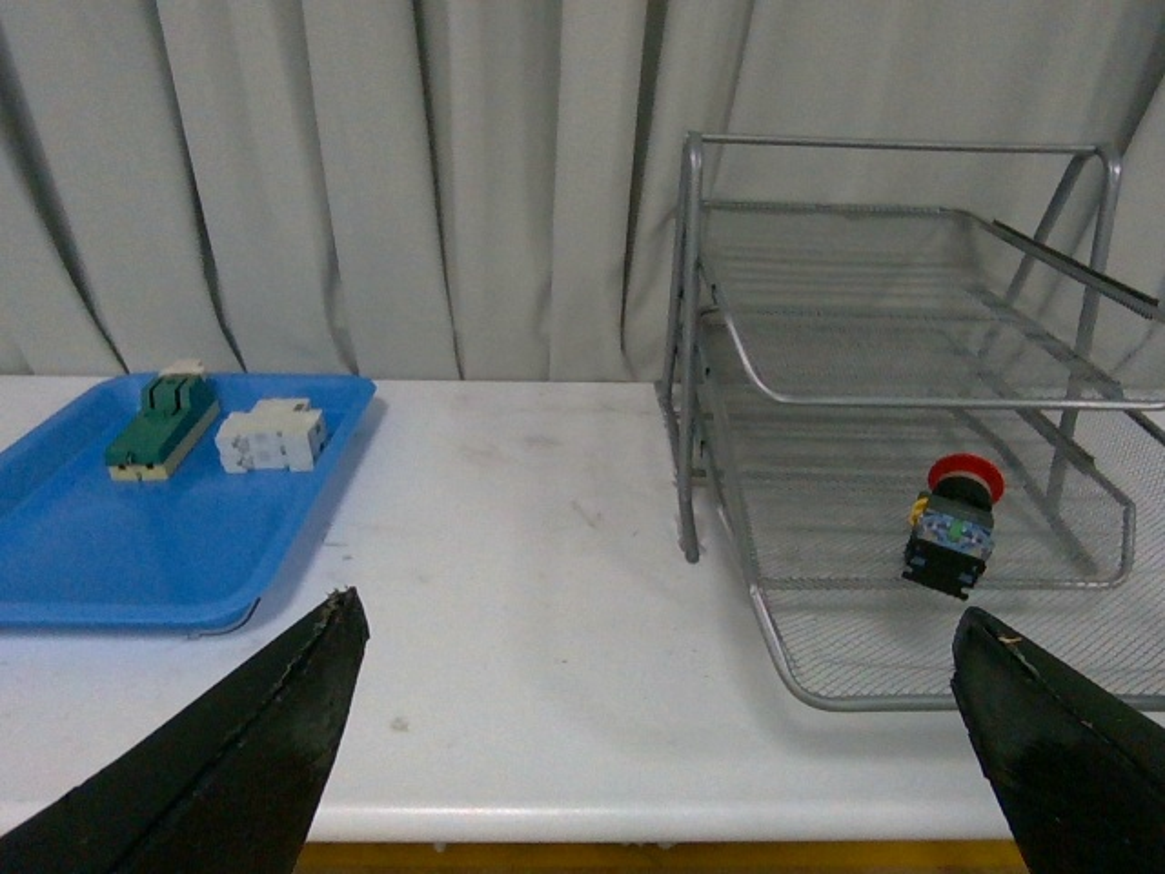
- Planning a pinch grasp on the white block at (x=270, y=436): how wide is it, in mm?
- About 82 mm.
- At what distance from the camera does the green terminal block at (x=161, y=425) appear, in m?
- Looks like 0.595 m.
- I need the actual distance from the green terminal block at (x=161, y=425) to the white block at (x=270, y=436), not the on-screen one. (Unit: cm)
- The distance is about 10.6 cm.
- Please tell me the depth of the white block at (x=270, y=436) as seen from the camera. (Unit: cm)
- Approximately 56.9 cm.
